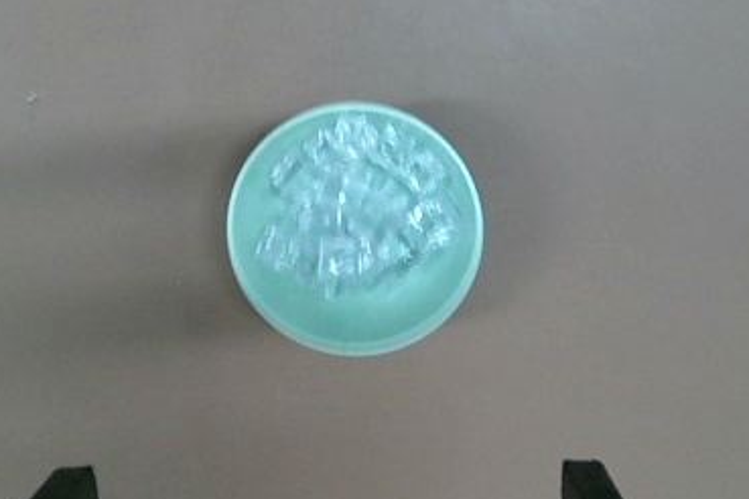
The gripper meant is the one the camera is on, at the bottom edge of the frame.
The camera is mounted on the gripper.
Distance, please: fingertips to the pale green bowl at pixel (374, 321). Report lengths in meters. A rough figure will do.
0.28 meters

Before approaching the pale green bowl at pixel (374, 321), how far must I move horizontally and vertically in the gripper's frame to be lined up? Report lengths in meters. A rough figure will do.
0.01 meters to the right, 0.04 meters down

